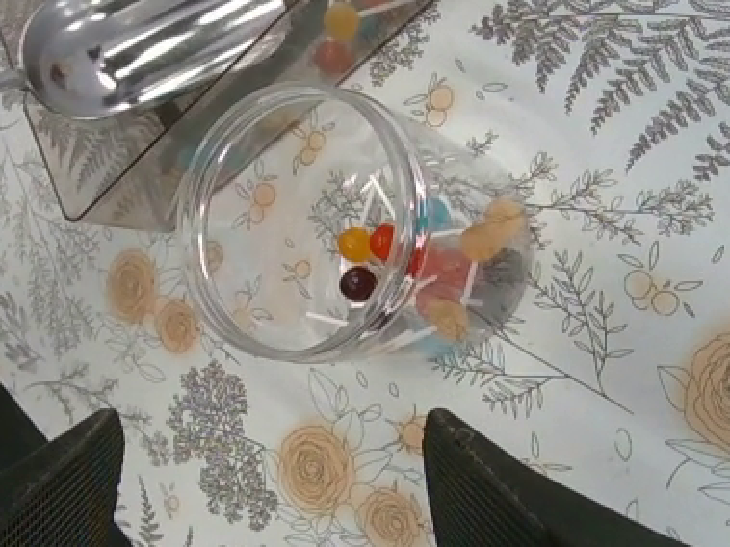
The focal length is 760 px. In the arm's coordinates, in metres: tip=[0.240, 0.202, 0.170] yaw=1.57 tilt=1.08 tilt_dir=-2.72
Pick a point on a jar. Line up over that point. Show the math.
Jar: pixel (343, 232)
Where the gripper would land: (542, 401)
Error right in the image ≈ -0.083 m
Error up in the image ≈ 0.071 m
Image right, in the arm's axes = (cos(yaw), sin(yaw)) = (cos(1.57), sin(1.57)) = (0.001, 1.000)
Image up, in the arm's axes = (-sin(yaw), cos(yaw)) = (-1.000, 0.001)
Move = error right × image right + error up × image up = -0.083 × (0.001, 1.000) + 0.071 × (-1.000, 0.001) = (-0.071, -0.083) m
Target = tip + move = (0.240, 0.202) + (-0.071, -0.083) = (0.169, 0.119) m
Length of the move = √((-0.071)² + (-0.083)²) = 0.109 m
Lined up to begin with (within 0.02 m)? 0.109 ≥ 0.02, so no
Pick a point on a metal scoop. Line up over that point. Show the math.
Metal scoop: pixel (151, 29)
Where the gripper would land: (542, 401)
Error right in the image ≈ -0.126 m
Error up in the image ≈ 0.147 m
Image right, in the arm's axes = (cos(yaw), sin(yaw)) = (cos(1.57), sin(1.57)) = (0.001, 1.000)
Image up, in the arm's axes = (-sin(yaw), cos(yaw)) = (-1.000, 0.001)
Move = error right × image right + error up × image up = -0.126 × (0.001, 1.000) + 0.147 × (-1.000, 0.001) = (-0.147, -0.126) m
Target = tip + move = (0.240, 0.202) + (-0.147, -0.126) = (0.093, 0.076) m
Length of the move = √((-0.147)² + (-0.126)²) = 0.194 m
Lined up to begin with (within 0.02 m)? 0.194 ≥ 0.02, so no
